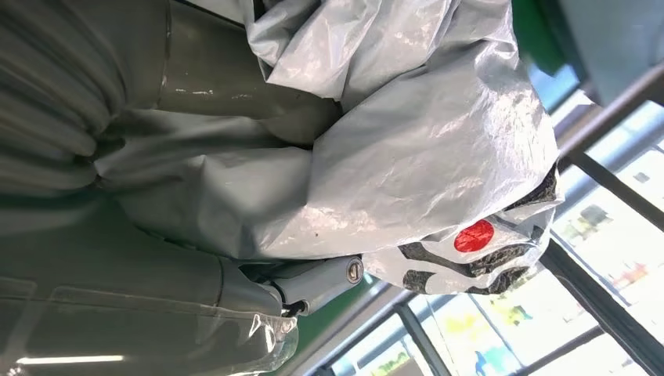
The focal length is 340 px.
What's the depth to point x=623, y=16 (cm)? Leave out the unit. 38.5
